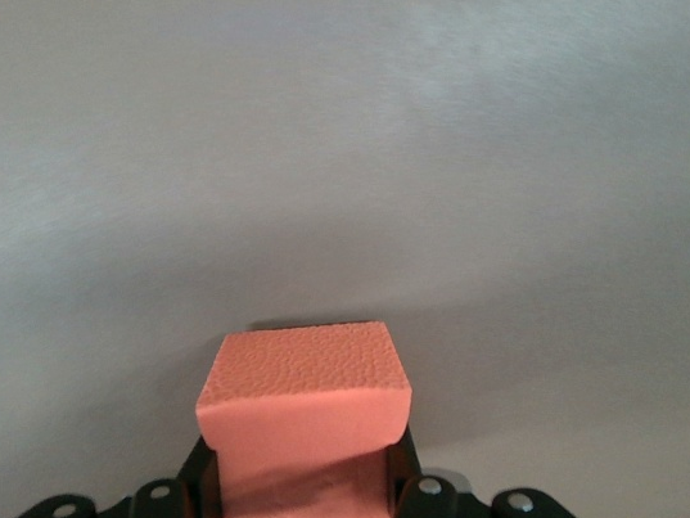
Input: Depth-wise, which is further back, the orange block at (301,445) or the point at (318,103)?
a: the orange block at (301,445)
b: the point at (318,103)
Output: b: the point at (318,103)
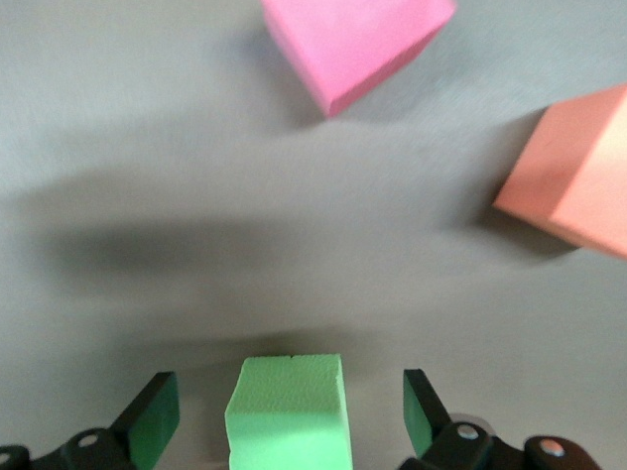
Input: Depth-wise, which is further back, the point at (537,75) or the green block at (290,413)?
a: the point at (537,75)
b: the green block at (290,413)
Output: a: the point at (537,75)
